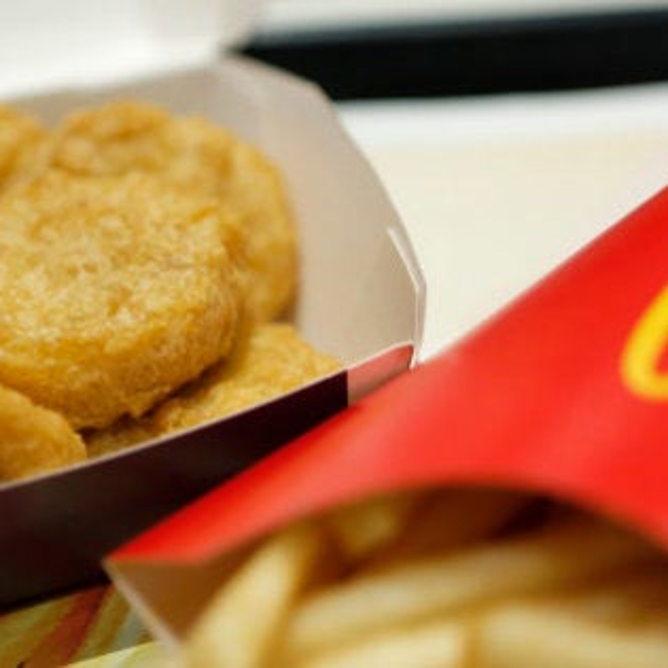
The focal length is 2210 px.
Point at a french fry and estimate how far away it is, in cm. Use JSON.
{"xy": [454, 584], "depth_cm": 28.5}
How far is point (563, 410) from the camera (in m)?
0.288
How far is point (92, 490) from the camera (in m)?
0.320
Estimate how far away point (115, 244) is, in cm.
36.2
